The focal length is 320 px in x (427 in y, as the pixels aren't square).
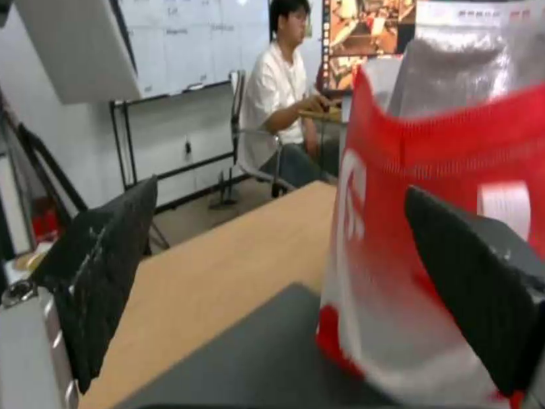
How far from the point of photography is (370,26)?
56.40 inches

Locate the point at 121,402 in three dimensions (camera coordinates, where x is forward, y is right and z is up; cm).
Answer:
(39.2, -19.0, -18.6)

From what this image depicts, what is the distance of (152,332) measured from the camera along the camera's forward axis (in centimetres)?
48.9

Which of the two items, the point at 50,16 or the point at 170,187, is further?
the point at 170,187

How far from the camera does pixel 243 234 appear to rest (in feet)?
2.412

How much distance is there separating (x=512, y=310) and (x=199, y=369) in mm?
410

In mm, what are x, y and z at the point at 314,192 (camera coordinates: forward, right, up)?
(905, 116, 25)

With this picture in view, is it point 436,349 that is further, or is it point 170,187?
point 170,187

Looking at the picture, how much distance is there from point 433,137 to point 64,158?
272.6 centimetres

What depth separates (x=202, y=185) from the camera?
317.0cm

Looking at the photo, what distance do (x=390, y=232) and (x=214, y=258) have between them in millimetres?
469

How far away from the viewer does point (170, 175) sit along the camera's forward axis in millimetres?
2880

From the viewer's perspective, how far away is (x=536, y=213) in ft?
0.702

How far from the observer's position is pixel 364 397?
0.395 meters

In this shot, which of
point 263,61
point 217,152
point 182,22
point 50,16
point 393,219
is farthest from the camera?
point 217,152

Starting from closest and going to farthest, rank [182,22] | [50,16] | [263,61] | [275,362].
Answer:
[275,362], [50,16], [263,61], [182,22]

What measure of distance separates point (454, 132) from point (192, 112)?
2.934 metres

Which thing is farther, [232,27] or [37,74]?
[232,27]

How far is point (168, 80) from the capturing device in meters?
2.600

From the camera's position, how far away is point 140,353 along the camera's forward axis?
17.91 inches

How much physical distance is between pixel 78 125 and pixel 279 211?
7.220ft

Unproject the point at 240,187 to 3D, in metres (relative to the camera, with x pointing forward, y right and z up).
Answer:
(3.411, -0.350, 0.133)

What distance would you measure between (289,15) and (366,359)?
2.005m
